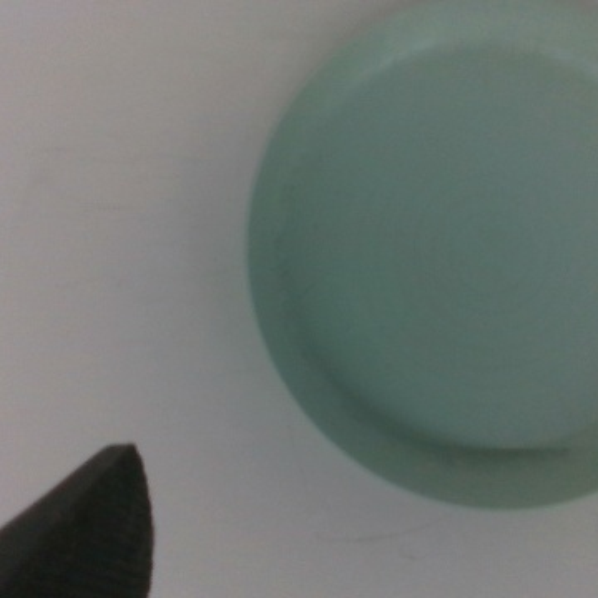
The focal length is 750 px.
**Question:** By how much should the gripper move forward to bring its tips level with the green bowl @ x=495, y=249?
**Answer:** 0.166 m in the pointing direction.

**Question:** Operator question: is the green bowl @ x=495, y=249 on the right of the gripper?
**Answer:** Yep.

